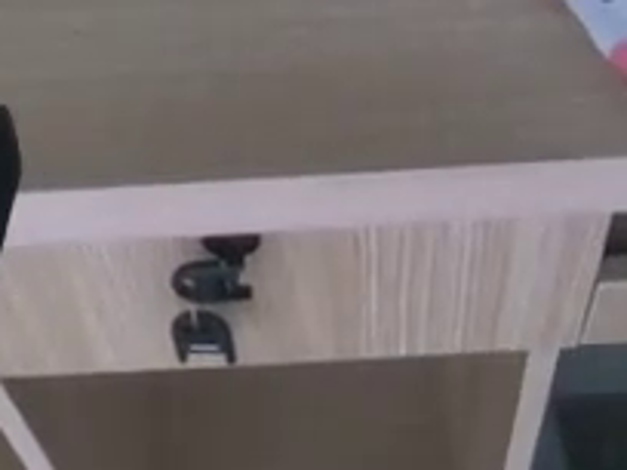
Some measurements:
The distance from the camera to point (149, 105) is 349 millimetres.
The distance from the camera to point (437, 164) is 328 millimetres.
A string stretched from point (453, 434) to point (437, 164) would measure 513 millimetres.
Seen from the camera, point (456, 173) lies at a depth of 328 millimetres.
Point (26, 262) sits 370 millimetres from the camera.
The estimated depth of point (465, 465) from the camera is 761 millimetres.
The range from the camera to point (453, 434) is 804 millimetres.
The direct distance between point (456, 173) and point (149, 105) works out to 108 millimetres.
